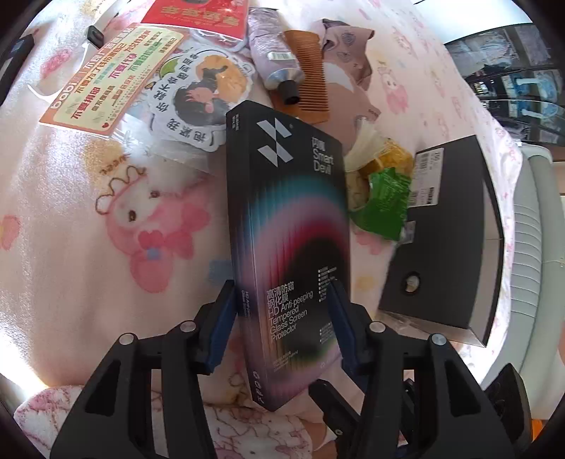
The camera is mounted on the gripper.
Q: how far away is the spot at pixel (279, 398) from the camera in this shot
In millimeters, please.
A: 109 mm
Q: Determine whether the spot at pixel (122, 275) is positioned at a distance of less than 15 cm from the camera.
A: Yes
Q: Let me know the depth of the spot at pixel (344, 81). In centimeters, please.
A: 16.2 cm
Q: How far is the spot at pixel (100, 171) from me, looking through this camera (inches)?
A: 3.5 in
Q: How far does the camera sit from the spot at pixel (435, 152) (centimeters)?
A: 23.3 cm
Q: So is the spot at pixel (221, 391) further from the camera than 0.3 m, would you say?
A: No
